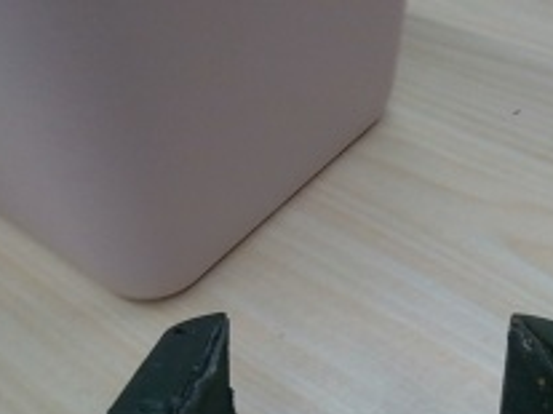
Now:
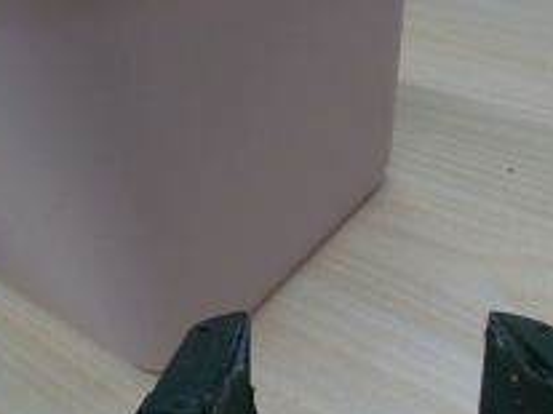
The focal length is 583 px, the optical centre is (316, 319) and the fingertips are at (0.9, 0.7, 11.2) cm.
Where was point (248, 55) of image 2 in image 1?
out of view
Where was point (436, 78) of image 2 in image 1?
[446, 11]
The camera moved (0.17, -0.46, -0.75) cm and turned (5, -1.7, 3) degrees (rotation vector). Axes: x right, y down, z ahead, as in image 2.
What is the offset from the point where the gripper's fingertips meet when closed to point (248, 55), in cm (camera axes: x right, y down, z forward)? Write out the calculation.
Same point in image 1: out of view, so can't triangulate
Depth ≈ 14.8 cm
Right of the camera = (x − centre x) × depth / focal length = (248 − 316) × 14.8 / 583 = -1.7 cm
Down from the camera = (y − centre y) × depth / focal length = (55 − 319) × 14.8 / 583 = -6.7 cm
From the fingertips = (right, down, depth) − fingertips = (-1.7, -6.7, 14.8) − (0.9, 0.7, 11.2) = (-2.6, -7.4, 3.6) cm
Between the fingers? no
